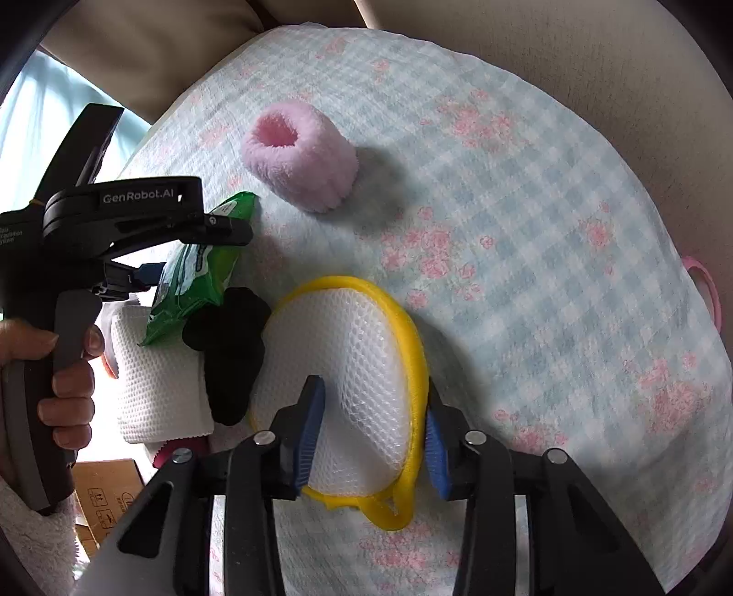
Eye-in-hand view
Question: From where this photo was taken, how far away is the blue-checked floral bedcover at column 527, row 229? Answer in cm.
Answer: 11.8 cm

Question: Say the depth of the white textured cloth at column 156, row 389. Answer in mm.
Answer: 126 mm

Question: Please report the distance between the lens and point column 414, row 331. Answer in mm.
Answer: 114 mm

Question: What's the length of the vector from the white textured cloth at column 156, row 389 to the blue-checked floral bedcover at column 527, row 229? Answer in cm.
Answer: 21.9 cm

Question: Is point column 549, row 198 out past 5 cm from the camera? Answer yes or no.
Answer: yes

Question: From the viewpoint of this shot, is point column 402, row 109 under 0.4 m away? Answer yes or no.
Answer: yes

